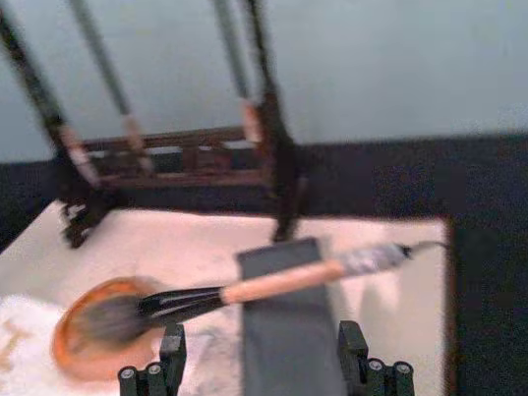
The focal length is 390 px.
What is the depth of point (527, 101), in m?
0.392
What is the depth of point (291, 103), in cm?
48.6
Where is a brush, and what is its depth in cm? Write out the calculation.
Position in the image: (120, 318)
Edge pixels: (80, 329), (433, 241)
Apparent size = sqrt((433 - 80)**2 + (329 - 241)**2) = 364 px
True size ~ 29.1 cm
Distance from the camera = focal length * true size / apparent size = 390 * 29.1 / 364 = 31.2 cm
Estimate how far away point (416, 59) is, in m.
0.405
